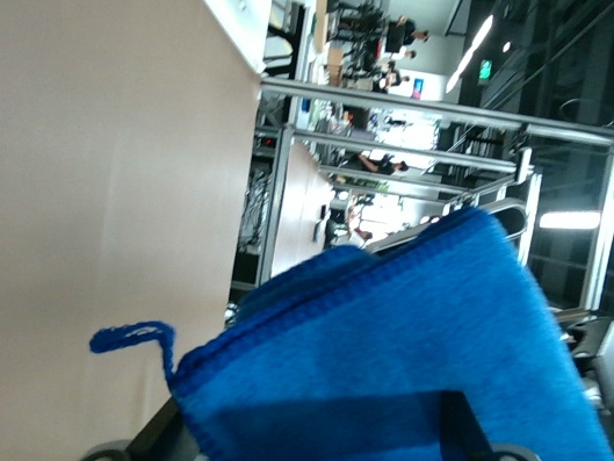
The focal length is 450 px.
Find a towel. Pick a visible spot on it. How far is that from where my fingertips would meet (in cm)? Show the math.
Where the fingertips would meet: at (320, 421), depth ≈ 16.4 cm
Towel: at (310, 403), depth ≈ 14.2 cm
Ahead = object depth − fingertip depth = 14.2 − 16.4 = -2.2 cm
Right of the fingertips ≈ -0.2 cm
Down from the fingertips ≈ -1.4 cm
Distance = √(ahead² + right² + down²) = √((-2.2)² + (-0.2)² + (-1.4)²) = 2.6 cm
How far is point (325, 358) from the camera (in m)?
0.141
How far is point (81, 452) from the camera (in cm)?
77.3
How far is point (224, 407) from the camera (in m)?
0.137
